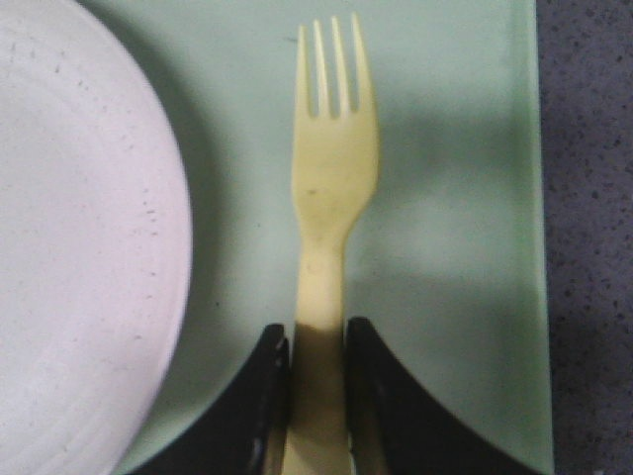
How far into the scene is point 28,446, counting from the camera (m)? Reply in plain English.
Somewhere near 0.156 meters.
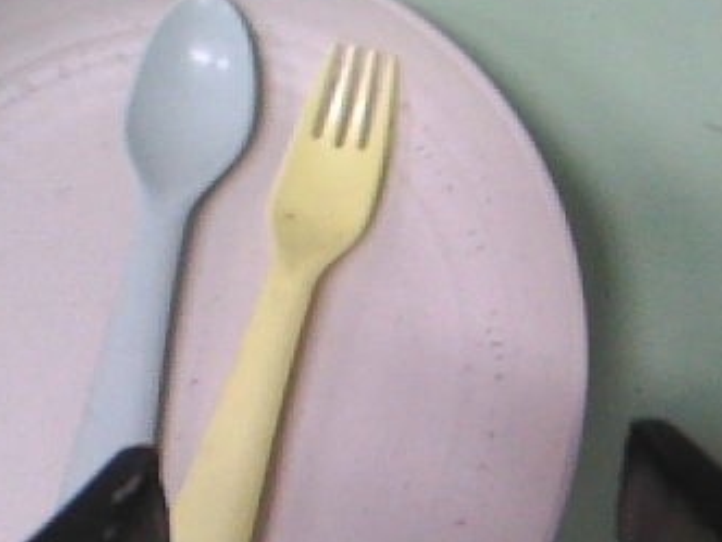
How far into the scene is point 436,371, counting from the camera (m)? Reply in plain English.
Somewhere near 0.259 meters.
